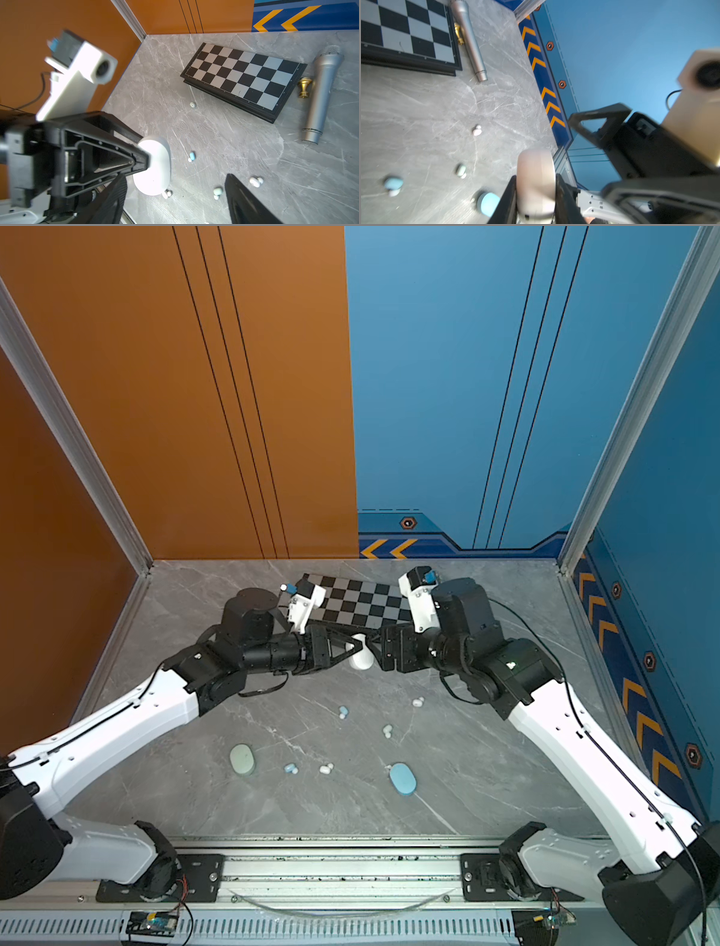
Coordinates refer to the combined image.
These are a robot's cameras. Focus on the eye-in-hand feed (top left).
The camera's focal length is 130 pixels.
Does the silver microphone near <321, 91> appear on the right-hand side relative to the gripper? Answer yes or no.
Yes.
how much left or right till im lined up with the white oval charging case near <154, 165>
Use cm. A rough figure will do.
2 cm left.
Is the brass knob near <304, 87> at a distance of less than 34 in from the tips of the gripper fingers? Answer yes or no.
Yes.
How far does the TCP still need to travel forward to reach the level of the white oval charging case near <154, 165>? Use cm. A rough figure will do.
Roughly 3 cm.
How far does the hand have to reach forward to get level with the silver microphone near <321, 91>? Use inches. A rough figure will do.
Roughly 8 in.
